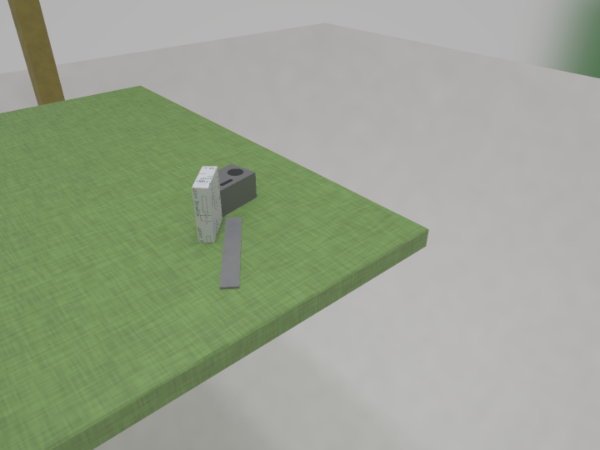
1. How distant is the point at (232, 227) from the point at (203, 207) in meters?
0.063
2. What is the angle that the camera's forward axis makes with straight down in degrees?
58
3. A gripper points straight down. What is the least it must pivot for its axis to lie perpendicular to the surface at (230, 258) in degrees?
0
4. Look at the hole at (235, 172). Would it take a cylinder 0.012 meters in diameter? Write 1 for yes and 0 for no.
1
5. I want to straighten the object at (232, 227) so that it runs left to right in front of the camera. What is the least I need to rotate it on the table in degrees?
85
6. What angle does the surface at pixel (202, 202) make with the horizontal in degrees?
90
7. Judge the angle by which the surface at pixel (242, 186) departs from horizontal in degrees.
90
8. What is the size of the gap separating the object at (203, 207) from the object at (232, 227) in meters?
0.005
